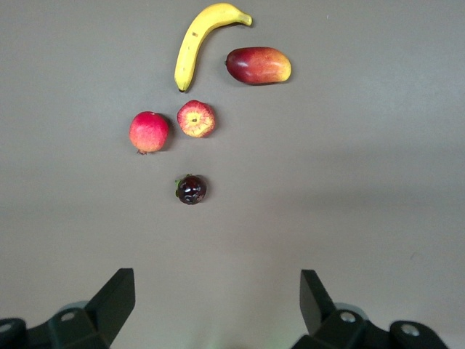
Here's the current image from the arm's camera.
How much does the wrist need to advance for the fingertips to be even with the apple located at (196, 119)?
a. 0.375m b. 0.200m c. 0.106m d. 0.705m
a. 0.375m
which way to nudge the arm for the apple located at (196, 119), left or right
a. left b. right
a. left
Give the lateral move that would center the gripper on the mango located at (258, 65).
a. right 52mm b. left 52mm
a. right 52mm
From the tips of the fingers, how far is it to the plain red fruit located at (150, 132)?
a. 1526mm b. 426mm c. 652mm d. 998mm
b. 426mm
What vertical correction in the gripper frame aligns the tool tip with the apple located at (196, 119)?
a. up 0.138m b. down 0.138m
a. up 0.138m
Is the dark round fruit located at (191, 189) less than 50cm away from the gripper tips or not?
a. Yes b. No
a. Yes
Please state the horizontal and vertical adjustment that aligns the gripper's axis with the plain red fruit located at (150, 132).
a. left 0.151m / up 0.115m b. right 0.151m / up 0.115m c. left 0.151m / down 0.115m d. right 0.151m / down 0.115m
a. left 0.151m / up 0.115m
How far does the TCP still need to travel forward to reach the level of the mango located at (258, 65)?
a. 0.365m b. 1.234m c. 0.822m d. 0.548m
a. 0.365m
